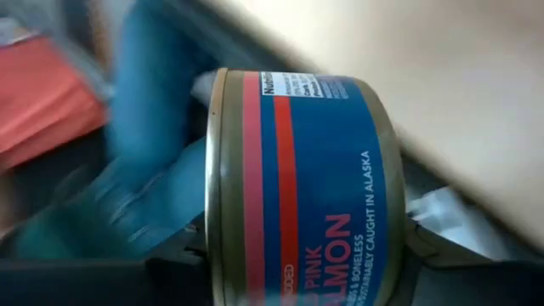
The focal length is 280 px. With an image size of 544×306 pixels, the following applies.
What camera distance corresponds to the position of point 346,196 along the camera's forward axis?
0.207 ft

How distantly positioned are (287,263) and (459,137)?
143 millimetres

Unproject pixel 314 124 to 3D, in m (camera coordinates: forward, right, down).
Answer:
(0.067, 0.010, -0.007)

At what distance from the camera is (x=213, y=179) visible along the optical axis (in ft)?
0.20

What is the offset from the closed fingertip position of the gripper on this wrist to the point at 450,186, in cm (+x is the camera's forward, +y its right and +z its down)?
(6.4, 10.2, 0.2)

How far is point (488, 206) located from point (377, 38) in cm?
12.2

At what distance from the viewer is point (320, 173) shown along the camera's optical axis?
0.06 m

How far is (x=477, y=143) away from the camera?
6.01 inches

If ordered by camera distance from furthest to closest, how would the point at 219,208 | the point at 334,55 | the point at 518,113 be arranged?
the point at 334,55 → the point at 518,113 → the point at 219,208

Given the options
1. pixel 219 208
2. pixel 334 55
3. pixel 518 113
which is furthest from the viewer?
pixel 334 55

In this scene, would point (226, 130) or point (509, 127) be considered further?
point (509, 127)

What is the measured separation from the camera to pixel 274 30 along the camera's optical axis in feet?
0.59

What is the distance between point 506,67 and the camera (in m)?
0.13

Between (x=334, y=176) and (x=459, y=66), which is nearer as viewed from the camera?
(x=334, y=176)

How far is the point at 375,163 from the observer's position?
66mm

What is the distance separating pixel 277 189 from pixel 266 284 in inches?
0.87

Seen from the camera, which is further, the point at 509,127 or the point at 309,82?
the point at 509,127

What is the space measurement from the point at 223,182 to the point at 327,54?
137 mm

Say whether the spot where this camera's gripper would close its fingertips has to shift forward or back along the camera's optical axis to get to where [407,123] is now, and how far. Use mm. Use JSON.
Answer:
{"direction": "forward", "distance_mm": 59}

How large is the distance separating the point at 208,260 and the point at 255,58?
0.17 metres

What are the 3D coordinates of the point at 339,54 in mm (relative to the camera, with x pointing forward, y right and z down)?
(167, 40, -60)

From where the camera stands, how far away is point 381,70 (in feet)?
0.52

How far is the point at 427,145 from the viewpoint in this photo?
0.556ft

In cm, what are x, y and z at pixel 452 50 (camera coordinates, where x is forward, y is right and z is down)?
(13.4, 8.8, -5.0)

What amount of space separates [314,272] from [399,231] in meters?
0.02

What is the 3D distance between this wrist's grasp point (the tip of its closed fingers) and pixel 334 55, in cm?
10.2

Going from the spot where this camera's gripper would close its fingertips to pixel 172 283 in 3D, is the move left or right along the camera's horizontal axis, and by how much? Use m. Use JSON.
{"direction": "left", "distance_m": 0.026}
